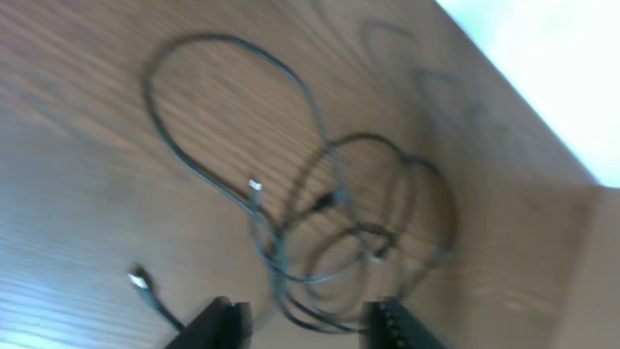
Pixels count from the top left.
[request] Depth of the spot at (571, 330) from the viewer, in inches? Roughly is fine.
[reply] About 33 inches
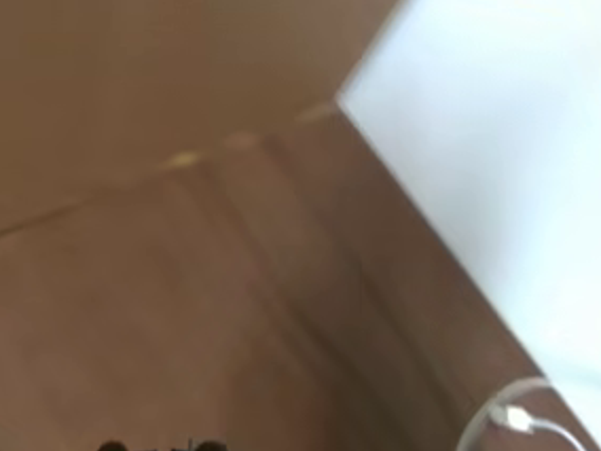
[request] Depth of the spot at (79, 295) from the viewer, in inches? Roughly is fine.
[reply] About 16 inches
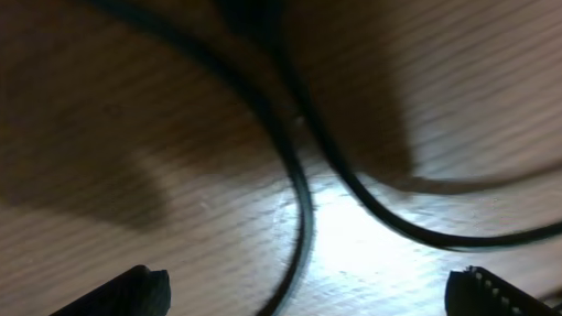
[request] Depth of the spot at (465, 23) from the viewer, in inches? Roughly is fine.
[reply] About 4 inches
